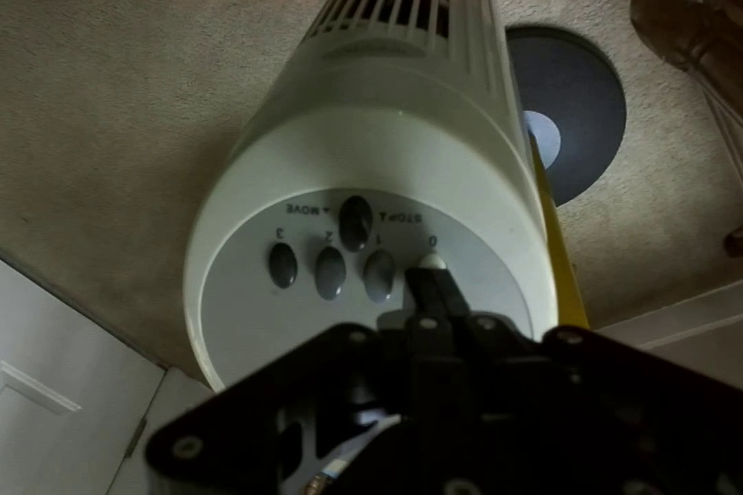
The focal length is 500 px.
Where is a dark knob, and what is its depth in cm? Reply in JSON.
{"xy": [356, 224], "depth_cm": 16.2}
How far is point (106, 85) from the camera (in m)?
0.973
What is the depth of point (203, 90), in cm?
94.7
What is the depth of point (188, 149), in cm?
103.5
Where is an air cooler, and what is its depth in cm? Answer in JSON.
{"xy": [364, 148], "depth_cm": 15.8}
